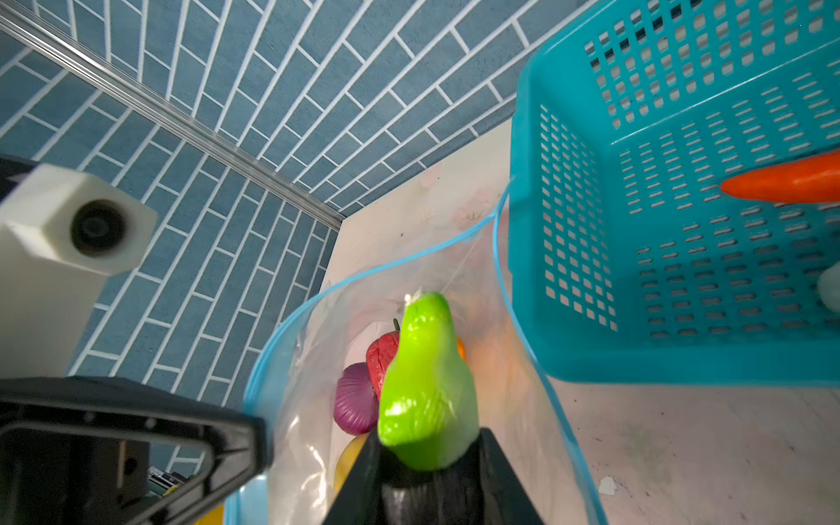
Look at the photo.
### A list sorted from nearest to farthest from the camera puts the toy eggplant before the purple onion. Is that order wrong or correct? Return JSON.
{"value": "correct"}

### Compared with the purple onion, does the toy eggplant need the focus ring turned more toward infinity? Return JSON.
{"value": "no"}

